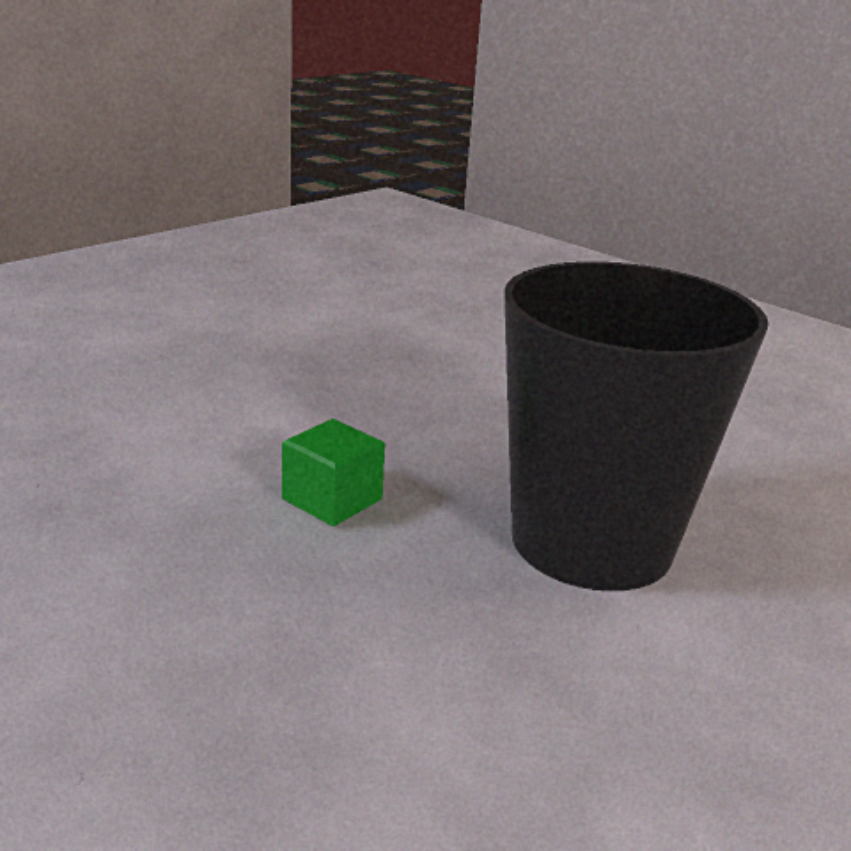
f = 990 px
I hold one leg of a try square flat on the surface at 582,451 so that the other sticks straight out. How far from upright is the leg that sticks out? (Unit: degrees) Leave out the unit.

82

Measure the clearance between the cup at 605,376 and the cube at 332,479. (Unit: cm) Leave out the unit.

5.1

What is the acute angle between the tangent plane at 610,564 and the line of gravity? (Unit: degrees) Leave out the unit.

8

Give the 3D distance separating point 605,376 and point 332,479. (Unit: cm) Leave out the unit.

12.0

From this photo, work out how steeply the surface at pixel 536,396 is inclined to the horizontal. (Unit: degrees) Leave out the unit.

82

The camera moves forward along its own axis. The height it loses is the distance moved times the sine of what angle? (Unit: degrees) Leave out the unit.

28

